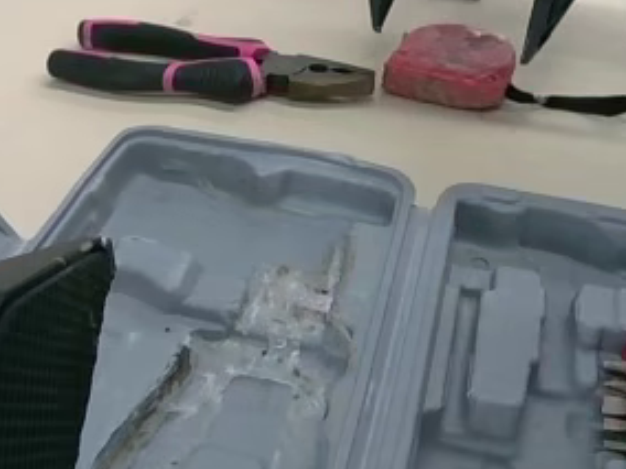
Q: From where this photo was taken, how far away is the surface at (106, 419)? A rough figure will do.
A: Approximately 25 cm
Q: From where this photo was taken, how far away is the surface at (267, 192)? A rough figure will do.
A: Approximately 33 cm
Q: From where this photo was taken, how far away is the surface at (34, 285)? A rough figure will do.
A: Approximately 8 cm
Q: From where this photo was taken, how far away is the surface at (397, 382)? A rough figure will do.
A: Approximately 26 cm
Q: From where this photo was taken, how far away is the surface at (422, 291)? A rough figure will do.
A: Approximately 28 cm
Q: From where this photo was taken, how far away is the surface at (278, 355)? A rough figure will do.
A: Approximately 27 cm
